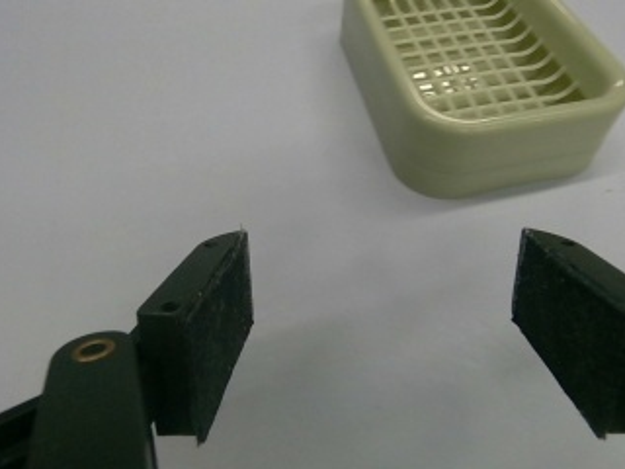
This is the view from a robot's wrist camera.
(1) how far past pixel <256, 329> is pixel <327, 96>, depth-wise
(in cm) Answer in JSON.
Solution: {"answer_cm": 5.9}
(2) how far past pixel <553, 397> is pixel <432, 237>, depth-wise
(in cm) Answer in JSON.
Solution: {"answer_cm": 3.2}
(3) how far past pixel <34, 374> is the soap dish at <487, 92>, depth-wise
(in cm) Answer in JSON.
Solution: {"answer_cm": 3.6}
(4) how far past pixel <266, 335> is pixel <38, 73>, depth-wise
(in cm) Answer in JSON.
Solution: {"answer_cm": 7.6}
